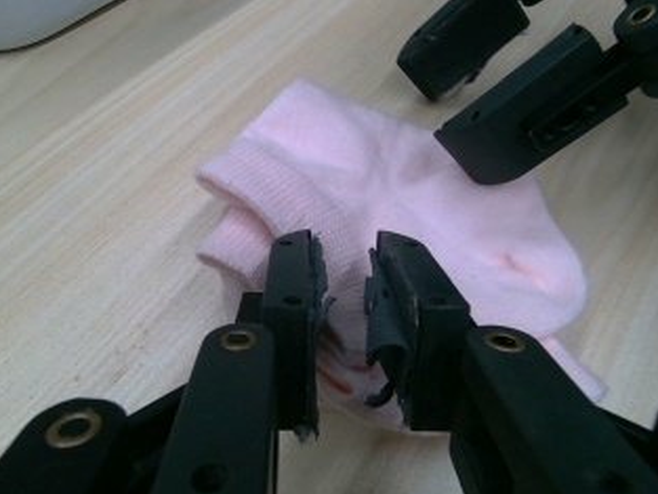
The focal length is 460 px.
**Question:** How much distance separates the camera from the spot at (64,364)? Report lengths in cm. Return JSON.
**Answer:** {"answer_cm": 11.5}

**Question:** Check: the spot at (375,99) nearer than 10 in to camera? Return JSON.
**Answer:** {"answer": true}

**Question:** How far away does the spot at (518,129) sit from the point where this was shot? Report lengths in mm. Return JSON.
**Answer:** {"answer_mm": 113}

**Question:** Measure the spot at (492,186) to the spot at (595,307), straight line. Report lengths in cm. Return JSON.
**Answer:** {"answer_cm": 5.0}

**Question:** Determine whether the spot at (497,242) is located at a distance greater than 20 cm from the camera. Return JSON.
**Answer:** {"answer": false}

